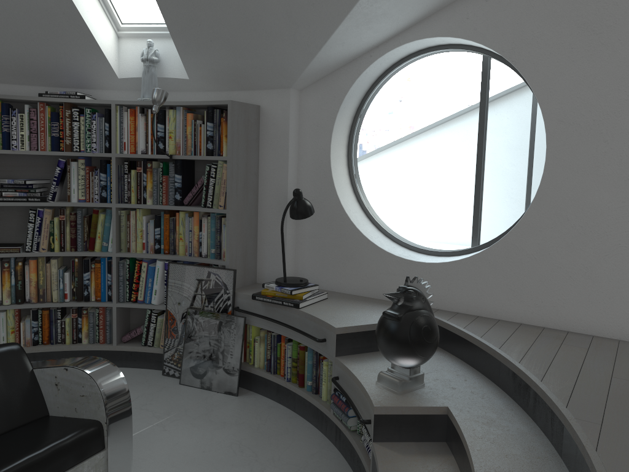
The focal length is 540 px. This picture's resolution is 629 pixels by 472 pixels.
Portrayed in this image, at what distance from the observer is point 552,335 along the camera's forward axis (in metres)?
3.11

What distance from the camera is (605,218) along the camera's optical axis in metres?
3.06

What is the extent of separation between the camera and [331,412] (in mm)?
3198

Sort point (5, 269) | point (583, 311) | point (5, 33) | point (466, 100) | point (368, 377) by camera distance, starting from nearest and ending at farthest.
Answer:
point (368, 377)
point (583, 311)
point (5, 33)
point (5, 269)
point (466, 100)

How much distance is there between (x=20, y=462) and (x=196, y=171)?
2597 mm

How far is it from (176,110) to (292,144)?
888 millimetres

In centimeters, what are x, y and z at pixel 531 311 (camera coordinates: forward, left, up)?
(330, -132, -56)

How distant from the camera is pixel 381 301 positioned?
378 cm

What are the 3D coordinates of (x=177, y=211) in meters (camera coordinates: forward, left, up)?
(4.30, 1.08, 0.06)

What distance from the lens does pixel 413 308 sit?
8.75 feet

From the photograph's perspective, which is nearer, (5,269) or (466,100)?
(5,269)

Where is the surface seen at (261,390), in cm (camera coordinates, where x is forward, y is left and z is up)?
(382, 37, -120)

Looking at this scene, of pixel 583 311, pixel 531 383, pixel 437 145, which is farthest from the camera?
pixel 437 145

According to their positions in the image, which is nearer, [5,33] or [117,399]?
[117,399]

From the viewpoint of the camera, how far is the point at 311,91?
4015mm

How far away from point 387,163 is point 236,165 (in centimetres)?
2071

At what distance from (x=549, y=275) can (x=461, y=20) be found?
1.66 m

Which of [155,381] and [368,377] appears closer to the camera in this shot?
[368,377]

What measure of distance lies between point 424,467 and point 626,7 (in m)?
2.59

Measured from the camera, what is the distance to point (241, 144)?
13.0 feet

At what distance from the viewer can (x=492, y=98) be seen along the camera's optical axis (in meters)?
38.5

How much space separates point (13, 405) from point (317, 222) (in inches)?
89.0

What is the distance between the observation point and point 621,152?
3.00 metres
